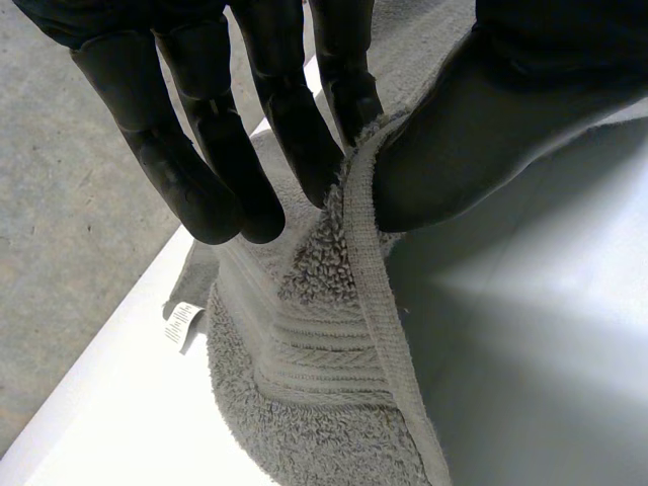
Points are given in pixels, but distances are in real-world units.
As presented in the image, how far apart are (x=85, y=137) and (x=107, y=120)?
38mm

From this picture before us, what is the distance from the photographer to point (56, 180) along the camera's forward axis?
538mm

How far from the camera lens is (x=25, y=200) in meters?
0.523

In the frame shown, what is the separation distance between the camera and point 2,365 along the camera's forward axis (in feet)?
1.754

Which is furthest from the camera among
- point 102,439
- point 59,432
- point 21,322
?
point 21,322

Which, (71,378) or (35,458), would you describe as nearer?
(35,458)

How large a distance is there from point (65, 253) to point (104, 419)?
0.905 feet

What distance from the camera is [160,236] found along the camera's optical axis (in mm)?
622

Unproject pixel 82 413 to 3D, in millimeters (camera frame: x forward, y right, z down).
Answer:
(440, -271, 187)

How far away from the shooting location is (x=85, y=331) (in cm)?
58.3

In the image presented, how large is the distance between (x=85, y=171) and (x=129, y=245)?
4.73 inches

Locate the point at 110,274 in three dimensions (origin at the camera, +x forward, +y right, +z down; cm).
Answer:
(59.1, -32.0, 4.3)

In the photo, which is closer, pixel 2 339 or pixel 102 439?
pixel 102 439

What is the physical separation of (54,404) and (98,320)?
0.399 ft

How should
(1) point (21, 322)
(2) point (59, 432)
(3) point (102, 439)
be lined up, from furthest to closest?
1. (1) point (21, 322)
2. (2) point (59, 432)
3. (3) point (102, 439)

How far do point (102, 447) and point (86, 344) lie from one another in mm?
276

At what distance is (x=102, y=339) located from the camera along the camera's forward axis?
0.553 m

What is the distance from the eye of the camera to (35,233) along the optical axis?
534 mm

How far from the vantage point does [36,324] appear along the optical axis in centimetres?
54.9

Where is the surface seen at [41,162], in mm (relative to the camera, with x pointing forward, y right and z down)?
(526, -379, -112)

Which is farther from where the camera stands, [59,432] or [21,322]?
[21,322]

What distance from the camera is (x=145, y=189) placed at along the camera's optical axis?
60.1 cm

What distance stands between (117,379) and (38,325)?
0.715 feet
